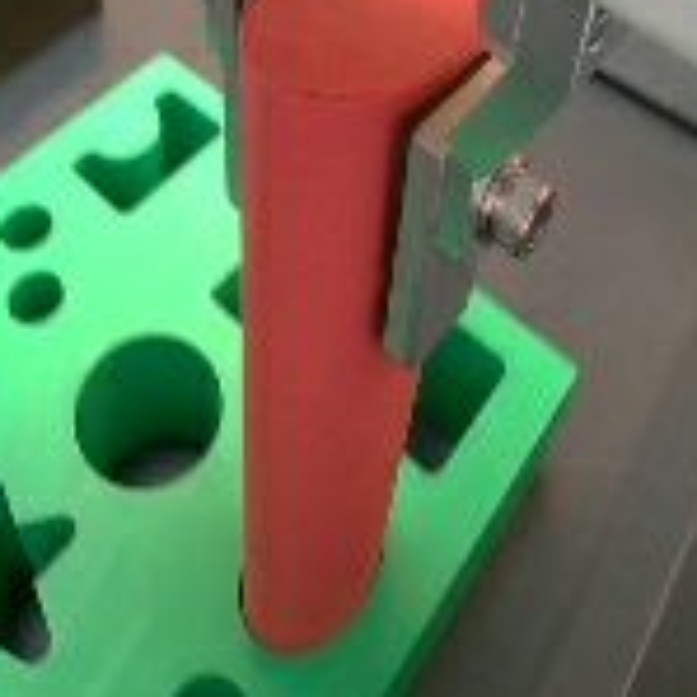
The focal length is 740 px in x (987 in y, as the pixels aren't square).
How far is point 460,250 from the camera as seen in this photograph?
0.115 meters

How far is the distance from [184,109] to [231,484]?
0.166 metres

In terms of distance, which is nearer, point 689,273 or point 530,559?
point 530,559

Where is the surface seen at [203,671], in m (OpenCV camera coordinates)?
(-0.043, 0.073, 0.214)

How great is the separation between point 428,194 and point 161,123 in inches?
10.81

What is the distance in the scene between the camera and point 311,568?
19.0 cm

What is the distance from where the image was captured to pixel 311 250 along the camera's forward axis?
12.8cm

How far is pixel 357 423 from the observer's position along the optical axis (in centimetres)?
15.7

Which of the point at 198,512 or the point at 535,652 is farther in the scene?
the point at 535,652

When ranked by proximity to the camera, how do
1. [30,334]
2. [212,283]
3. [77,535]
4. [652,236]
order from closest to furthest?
[77,535] < [30,334] < [212,283] < [652,236]

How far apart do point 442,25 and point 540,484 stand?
224mm

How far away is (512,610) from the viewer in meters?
0.289

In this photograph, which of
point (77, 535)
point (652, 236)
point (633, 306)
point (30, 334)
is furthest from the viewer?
point (652, 236)

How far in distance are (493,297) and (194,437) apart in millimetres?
159

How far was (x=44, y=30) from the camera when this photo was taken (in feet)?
1.446

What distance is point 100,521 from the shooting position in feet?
0.770

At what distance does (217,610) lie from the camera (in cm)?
22.4

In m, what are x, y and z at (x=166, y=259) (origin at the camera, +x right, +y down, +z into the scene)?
(-0.075, -0.027, 0.296)

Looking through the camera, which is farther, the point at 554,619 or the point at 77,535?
the point at 554,619

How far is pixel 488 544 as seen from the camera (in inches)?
11.19

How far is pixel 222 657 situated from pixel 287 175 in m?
0.135

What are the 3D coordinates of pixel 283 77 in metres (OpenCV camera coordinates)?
(-0.010, -0.031, 0.114)

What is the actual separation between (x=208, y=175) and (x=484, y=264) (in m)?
0.146
